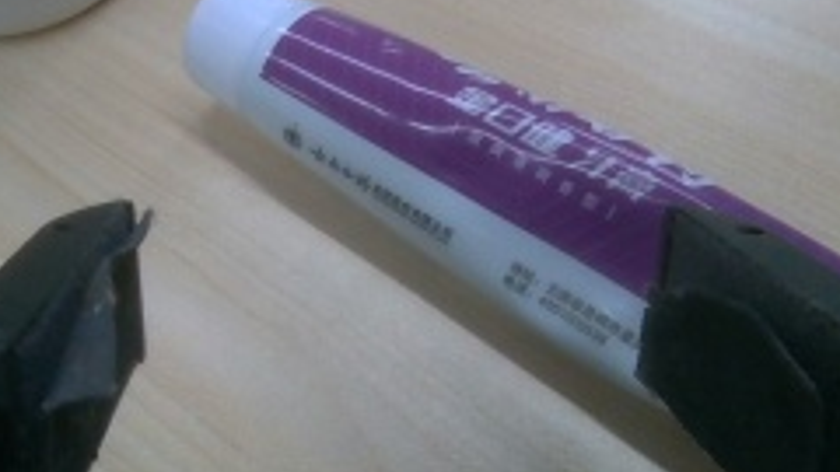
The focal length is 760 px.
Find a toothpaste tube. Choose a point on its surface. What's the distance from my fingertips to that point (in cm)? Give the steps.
Where the fingertips would meet: at (384, 239), depth ≈ 11.2 cm
Toothpaste tube: at (495, 169), depth ≈ 13.1 cm
Forward = object depth - fingertip depth = 13.1 - 11.2 = 1.9 cm
Right of the fingertips ≈ 2.1 cm
Down from the fingertips ≈ -1.1 cm
Distance = √(forward² + right² + down²) = √(1.9² + 2.1² + (-1.1)²) = 3.0 cm
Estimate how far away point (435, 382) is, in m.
0.14
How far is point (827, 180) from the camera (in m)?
0.15
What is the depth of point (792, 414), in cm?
7.0
